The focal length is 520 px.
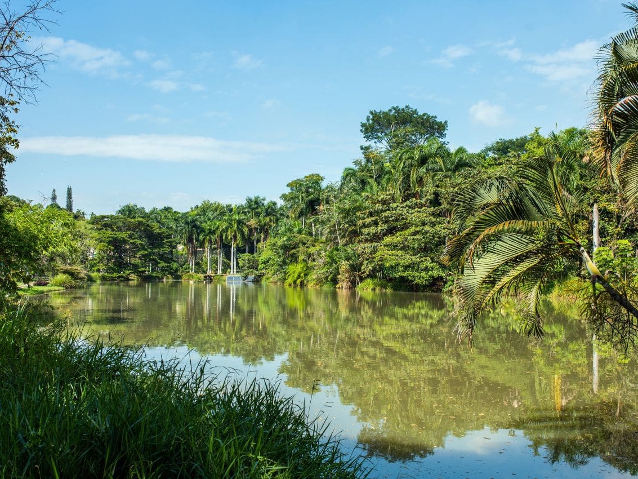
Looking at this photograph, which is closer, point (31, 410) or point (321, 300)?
point (31, 410)

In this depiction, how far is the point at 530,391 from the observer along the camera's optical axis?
7.94m

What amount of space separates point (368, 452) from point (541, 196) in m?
3.42

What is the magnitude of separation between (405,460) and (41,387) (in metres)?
3.52

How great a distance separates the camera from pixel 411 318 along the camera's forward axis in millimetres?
17634

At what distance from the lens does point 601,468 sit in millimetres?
5017

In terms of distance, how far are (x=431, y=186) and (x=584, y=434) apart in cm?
2396

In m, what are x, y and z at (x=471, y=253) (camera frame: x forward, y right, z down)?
(5.45, 1.62, 0.15)

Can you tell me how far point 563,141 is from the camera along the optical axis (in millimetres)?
23443

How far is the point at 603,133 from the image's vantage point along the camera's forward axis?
5869 millimetres

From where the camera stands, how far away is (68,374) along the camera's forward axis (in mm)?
5288

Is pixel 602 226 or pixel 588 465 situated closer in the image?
pixel 588 465

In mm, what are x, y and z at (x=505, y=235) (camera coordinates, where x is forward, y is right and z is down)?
(5935, 2164, -43)

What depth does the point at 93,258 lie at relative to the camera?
53610 mm

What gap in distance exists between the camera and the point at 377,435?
618 cm

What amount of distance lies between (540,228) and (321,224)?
34.9 m

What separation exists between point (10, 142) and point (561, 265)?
10129mm

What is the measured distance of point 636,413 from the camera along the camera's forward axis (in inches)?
261

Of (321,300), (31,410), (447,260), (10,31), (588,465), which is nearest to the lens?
(31,410)

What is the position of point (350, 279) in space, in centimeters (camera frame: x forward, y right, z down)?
(3575, 219, 274)

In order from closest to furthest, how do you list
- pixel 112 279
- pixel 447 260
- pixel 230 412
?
pixel 230 412
pixel 447 260
pixel 112 279

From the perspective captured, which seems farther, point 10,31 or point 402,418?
point 10,31

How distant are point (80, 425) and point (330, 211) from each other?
116 feet
